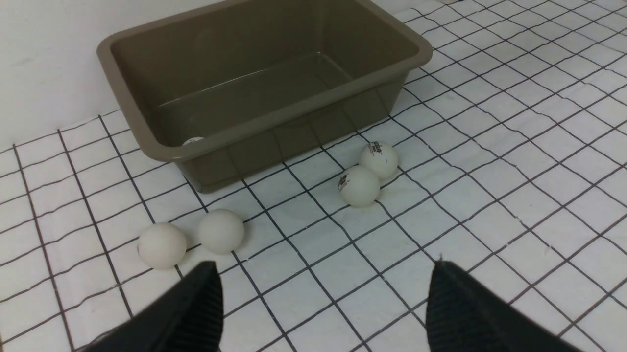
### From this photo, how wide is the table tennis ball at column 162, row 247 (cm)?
3.8 centimeters

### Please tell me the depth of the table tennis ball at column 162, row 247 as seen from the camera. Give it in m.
0.371 meters

